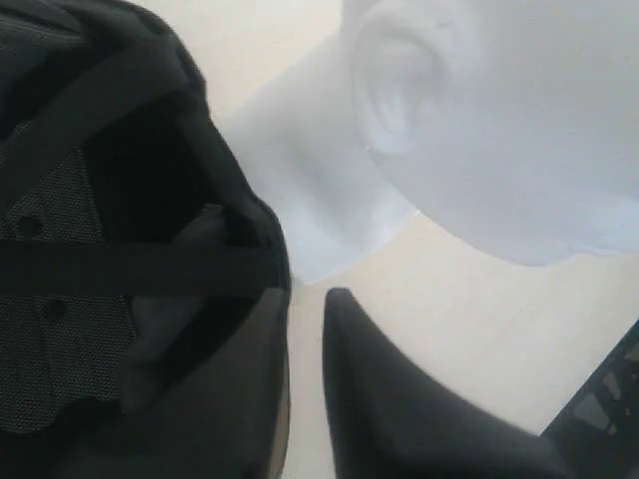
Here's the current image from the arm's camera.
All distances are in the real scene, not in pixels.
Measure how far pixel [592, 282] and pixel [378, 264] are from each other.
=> Roughly 219 mm
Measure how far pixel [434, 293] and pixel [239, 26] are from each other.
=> Roughly 280 mm
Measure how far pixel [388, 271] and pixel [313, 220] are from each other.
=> Roughly 79 mm
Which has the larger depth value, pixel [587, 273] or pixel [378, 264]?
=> Pixel [587, 273]
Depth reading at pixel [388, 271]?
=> Roughly 410 mm
